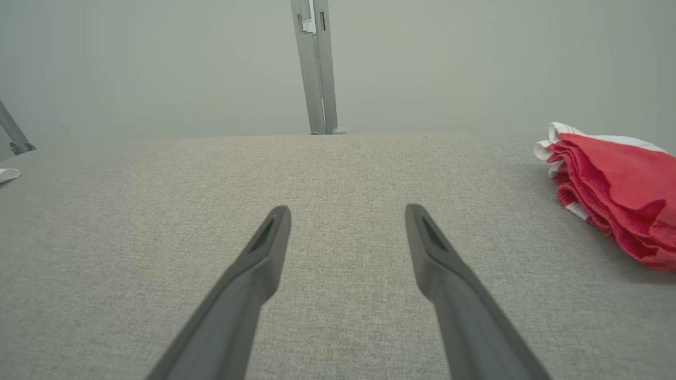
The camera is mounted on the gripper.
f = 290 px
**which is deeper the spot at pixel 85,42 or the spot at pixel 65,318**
the spot at pixel 85,42

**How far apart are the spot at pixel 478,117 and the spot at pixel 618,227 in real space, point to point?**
about 55.3 cm

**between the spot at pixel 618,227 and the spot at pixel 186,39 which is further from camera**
the spot at pixel 186,39

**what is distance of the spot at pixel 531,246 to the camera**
about 22.4 cm

